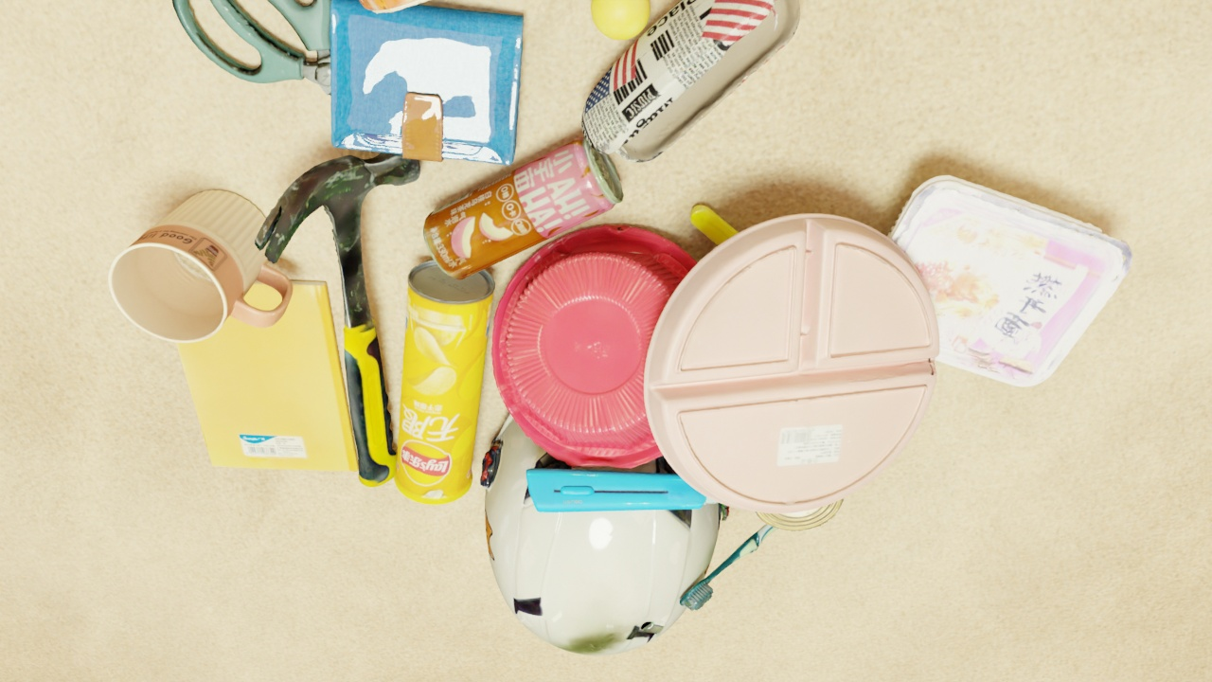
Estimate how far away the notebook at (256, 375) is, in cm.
78.6
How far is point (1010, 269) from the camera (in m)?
0.635
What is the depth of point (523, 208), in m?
0.629
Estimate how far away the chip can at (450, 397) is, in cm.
74.3
